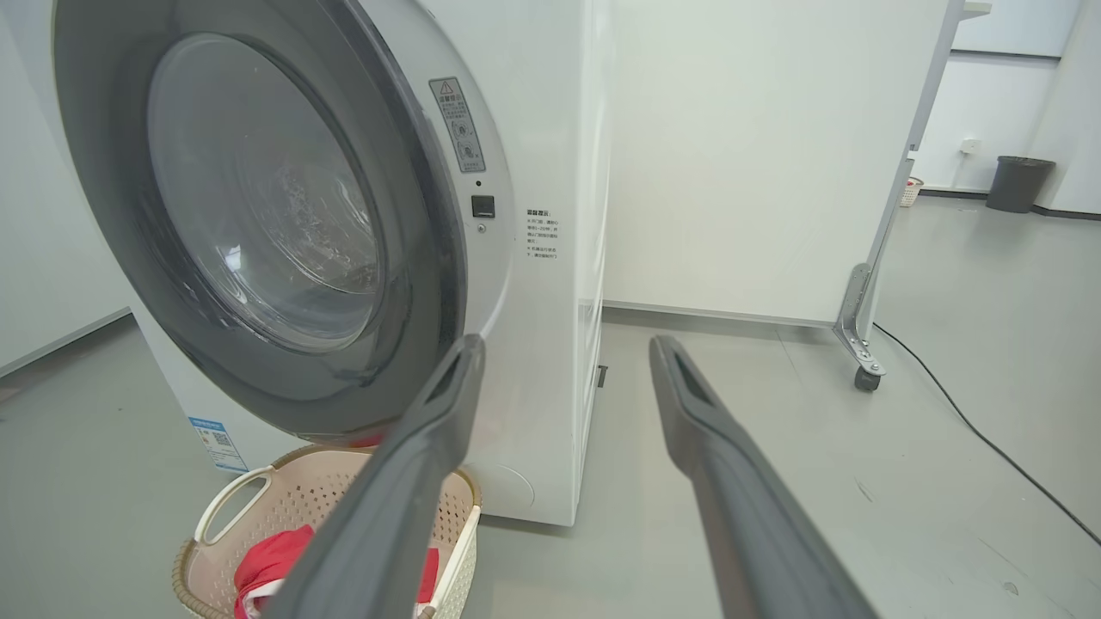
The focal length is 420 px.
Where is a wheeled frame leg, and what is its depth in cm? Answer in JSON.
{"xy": [870, 372], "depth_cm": 82.2}
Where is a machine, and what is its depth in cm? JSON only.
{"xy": [388, 130], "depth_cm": 26.9}
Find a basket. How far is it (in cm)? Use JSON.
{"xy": [311, 475], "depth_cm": 52.8}
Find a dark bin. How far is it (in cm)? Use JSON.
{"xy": [1007, 192], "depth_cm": 213.6}
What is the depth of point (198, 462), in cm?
67.4
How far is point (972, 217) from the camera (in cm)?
202.9
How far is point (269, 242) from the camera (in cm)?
47.3
